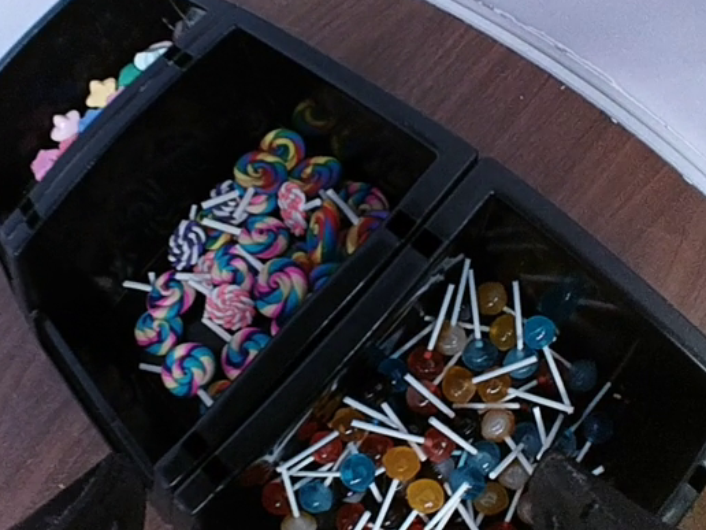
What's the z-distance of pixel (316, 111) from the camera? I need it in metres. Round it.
Around 0.19 m
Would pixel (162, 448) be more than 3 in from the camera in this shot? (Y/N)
Y
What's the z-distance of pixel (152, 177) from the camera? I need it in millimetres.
Around 188 mm
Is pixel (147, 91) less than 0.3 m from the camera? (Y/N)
Y
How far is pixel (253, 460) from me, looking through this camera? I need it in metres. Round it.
Around 0.12 m
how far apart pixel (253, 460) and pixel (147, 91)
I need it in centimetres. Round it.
Around 14 cm
